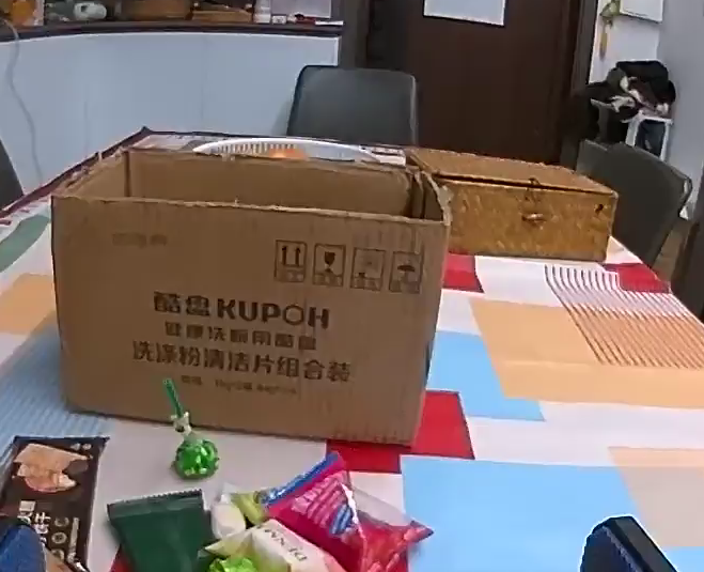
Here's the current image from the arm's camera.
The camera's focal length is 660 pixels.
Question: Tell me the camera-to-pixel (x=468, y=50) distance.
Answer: 2.58m

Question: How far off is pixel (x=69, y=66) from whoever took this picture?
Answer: 2.00m

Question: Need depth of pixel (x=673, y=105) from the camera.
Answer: 2.21m

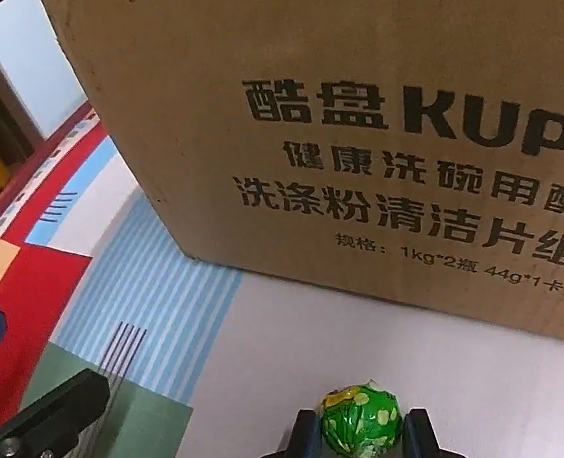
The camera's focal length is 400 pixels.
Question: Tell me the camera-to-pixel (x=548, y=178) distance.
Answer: 0.07m

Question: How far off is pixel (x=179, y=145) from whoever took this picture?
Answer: 0.12m

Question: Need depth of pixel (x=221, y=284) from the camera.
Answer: 0.18m

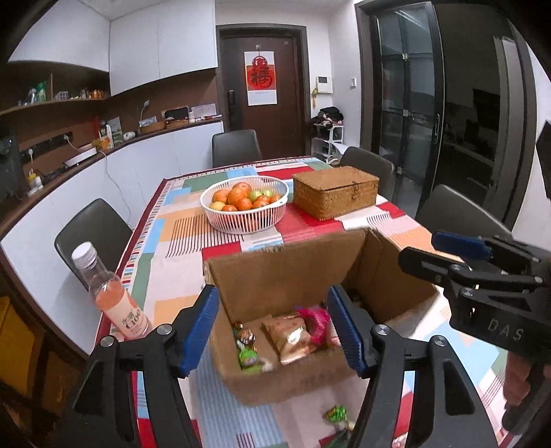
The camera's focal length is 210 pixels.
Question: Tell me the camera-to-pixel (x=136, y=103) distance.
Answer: 1.49m

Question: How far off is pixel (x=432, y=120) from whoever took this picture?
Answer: 1.01m

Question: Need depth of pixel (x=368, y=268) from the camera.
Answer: 0.31m

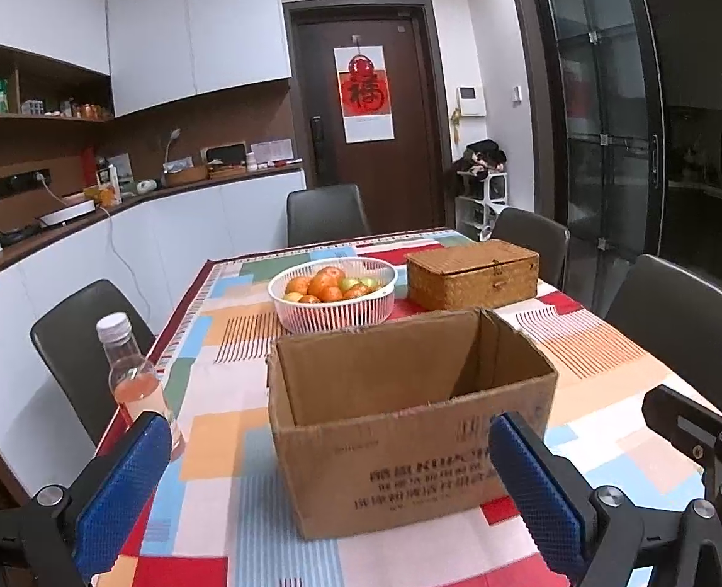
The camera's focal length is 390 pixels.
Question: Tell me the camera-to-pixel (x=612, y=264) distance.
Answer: 1.62m

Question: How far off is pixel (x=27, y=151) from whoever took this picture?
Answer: 1.23m

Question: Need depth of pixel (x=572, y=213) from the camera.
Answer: 1.86m

